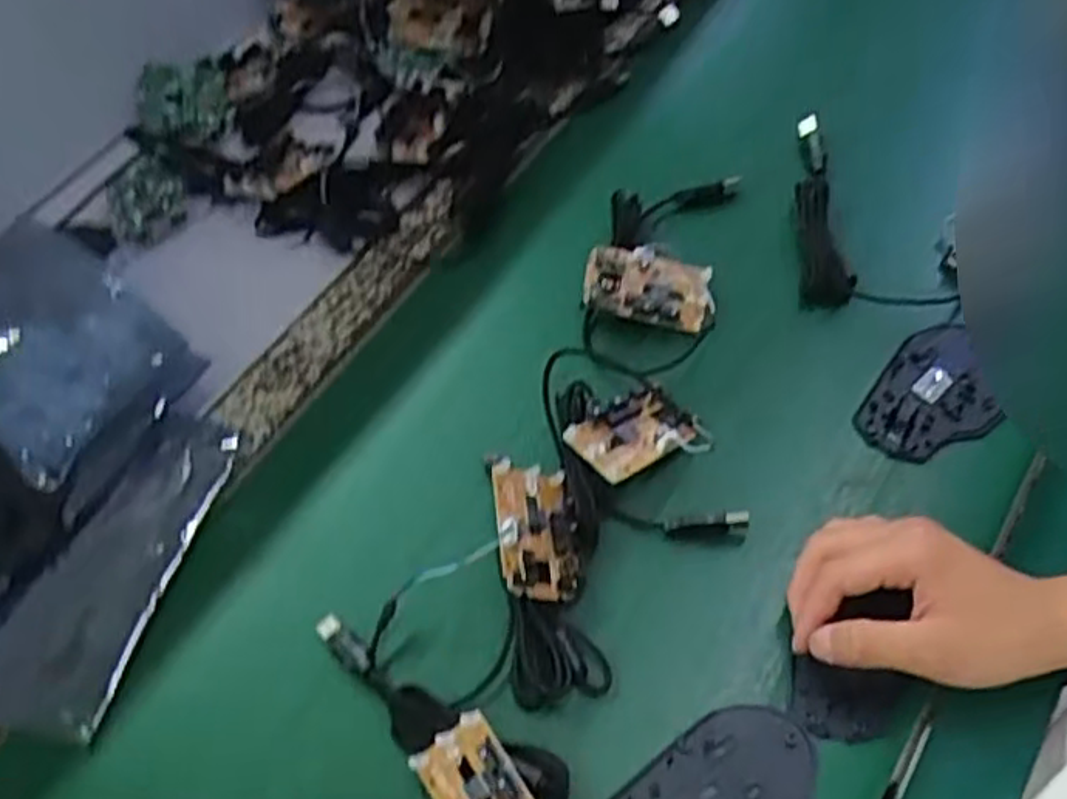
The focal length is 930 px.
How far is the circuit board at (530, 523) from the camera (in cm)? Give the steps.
Edge pixels: (533, 467), (547, 604)
Physical size ≈ 7.5 cm
Size in pixels = √((547 − 533)² + (604 − 467)²) = 138 px
Distance = focal length × physical size / size in pixels = 930 × 7.5 / 138 = 50.5 cm
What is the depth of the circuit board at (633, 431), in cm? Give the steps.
Edge pixels: (578, 459), (681, 409)
Physical size ≈ 6.7 cm
Size in pixels = √((681 − 578)² + (459 − 409)²) = 114 px
Distance = focal length × physical size / size in pixels = 930 × 6.7 / 114 = 54.7 cm
